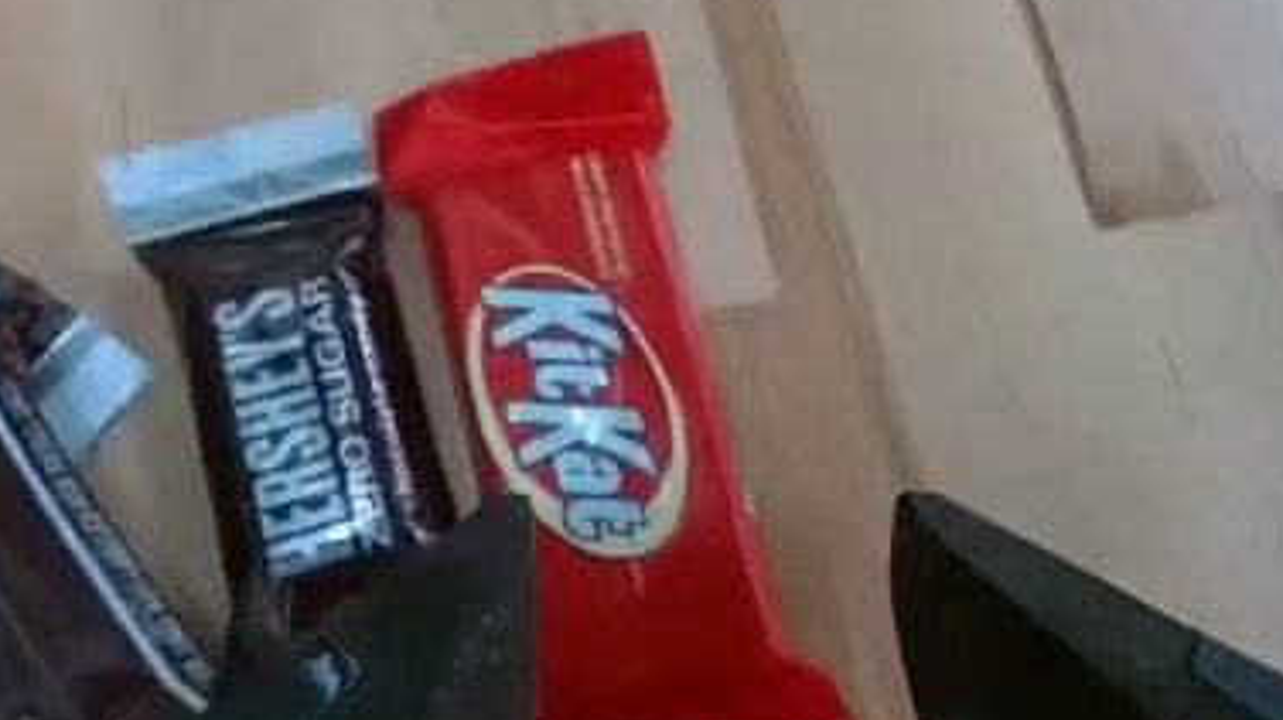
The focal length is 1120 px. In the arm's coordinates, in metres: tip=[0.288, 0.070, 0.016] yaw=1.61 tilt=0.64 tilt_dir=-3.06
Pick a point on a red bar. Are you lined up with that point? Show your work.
Red bar: at (571, 424)
Where the gripper would land if lowered vertically: (737, 570)
Offset right in the picture ≈ -0.018 m
Offset up in the picture ≈ 0.016 m
Picture right, in the arm's axes = (cos(yaw), sin(yaw)) = (cos(1.61), sin(1.61)) = (-0.039, 0.999)
Picture up, in the arm's axes = (-sin(yaw), cos(yaw)) = (-0.999, -0.039)
Move = offset right * picture right + offset up * picture up = -0.018 * (-0.039, 0.999) + 0.016 * (-0.999, -0.039) = (-0.015, -0.019) m
Goal = tip + move = (0.288, 0.070) + (-0.015, -0.019) = (0.273, 0.051) m
Length of the move = sqrt((-0.015)^2 + (-0.019)^2) = 0.024 m
Lined up (within 0.02 m)? 0.024 >= 0.02, so no
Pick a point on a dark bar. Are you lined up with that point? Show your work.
Dark bar: at (291, 390)
Where the gripper would land if lowered vertically: (737, 570)
Offset right in the picture ≈ -0.051 m
Offset up in the picture ≈ 0.020 m
Picture right, in the arm's axes = (cos(yaw), sin(yaw)) = (cos(1.61), sin(1.61)) = (-0.039, 0.999)
Picture up, in the arm's axes = (-sin(yaw), cos(yaw)) = (-0.999, -0.039)
Move = offset right * picture right + offset up * picture up = -0.051 * (-0.039, 0.999) + 0.020 * (-0.999, -0.039) = (-0.018, -0.052) m
Goal = tip + move = (0.288, 0.070) + (-0.018, -0.052) = (0.270, 0.018) m
Length of the move = sqrt((-0.018)^2 + (-0.052)^2) = 0.055 m
Lined up (within 0.02 m)? 0.055 >= 0.02, so no
